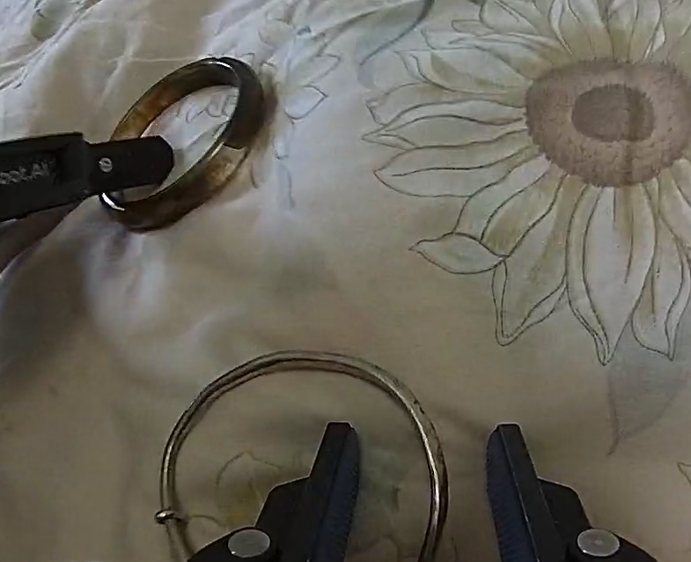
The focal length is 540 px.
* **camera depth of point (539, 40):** 6 in
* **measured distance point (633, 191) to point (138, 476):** 6 in
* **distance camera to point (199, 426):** 5 in
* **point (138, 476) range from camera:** 5 in
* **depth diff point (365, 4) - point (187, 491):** 3 in
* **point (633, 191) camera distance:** 4 in
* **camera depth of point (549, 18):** 6 in
